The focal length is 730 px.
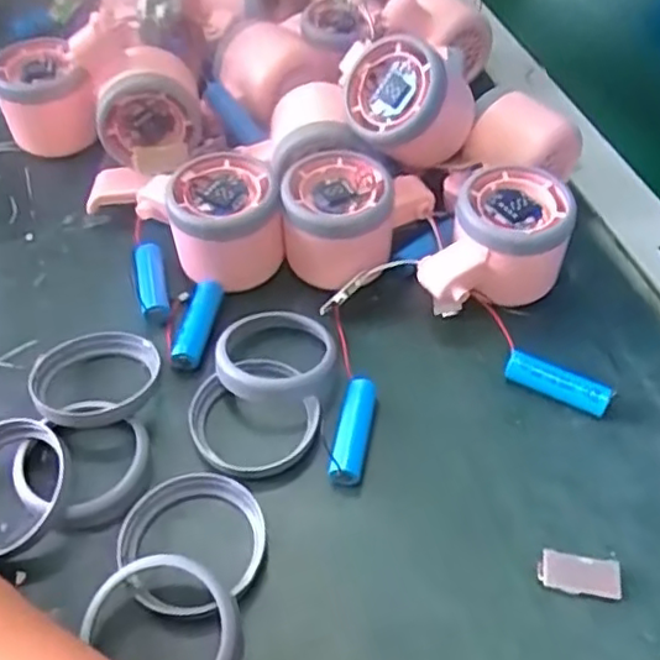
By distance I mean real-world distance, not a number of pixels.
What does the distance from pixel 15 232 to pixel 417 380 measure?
9.81 inches

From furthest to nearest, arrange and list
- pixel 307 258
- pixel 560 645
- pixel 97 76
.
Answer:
pixel 97 76 → pixel 307 258 → pixel 560 645

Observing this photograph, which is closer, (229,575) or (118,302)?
(229,575)

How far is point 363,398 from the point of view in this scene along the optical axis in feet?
1.12

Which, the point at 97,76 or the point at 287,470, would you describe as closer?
the point at 287,470

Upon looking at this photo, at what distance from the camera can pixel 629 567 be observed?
0.969ft

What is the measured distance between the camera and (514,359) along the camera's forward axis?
34.7 cm

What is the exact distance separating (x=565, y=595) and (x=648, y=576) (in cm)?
3.6

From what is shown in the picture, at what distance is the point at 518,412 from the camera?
13.59 inches

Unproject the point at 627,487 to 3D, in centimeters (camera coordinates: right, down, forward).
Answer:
(13.1, 6.9, 31.8)

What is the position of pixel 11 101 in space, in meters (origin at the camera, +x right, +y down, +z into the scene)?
(-0.190, -0.137, 0.437)

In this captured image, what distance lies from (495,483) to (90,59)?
0.31 m

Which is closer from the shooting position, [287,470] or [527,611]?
[527,611]

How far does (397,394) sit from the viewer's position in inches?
13.79

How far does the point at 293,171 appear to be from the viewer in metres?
0.38

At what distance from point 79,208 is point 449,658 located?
1.034ft

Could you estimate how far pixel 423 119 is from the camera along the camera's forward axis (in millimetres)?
375

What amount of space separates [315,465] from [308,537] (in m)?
0.03

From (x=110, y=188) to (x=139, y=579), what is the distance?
0.22 metres

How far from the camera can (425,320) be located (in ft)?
1.24

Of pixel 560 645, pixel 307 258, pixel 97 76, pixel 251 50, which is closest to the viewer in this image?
pixel 560 645

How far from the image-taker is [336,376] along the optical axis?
1.127ft

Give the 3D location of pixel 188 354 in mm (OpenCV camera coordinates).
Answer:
(-68, 12, 355)
